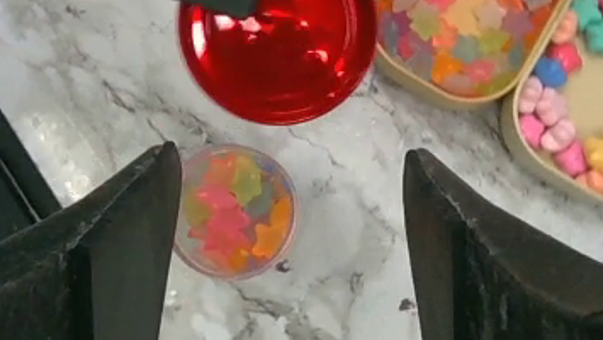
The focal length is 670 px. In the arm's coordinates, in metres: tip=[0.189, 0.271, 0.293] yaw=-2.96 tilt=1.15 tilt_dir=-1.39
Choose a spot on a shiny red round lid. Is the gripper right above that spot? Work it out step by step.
Shiny red round lid: at (277, 67)
Going straight down, the gripper lands at: (316, 229)
Gap right in the image: about -0.007 m
Gap up in the image: about 0.041 m
Image right, in the arm's axes = (cos(yaw), sin(yaw)) = (cos(-2.96), sin(-2.96)) = (-0.984, -0.181)
Image up, in the arm's axes = (-sin(yaw), cos(yaw)) = (0.181, -0.984)
Move = gap right * image right + gap up * image up = -0.007 * (-0.984, -0.181) + 0.041 * (0.181, -0.984) = (0.014, -0.039) m
Target = tip + move = (0.189, 0.271) + (0.014, -0.039) = (0.203, 0.232) m
Length of the move = sqrt(0.014^2 + (-0.039)^2) = 0.041 m
Lined up (within 0.02 m)? 0.041 >= 0.02, so no
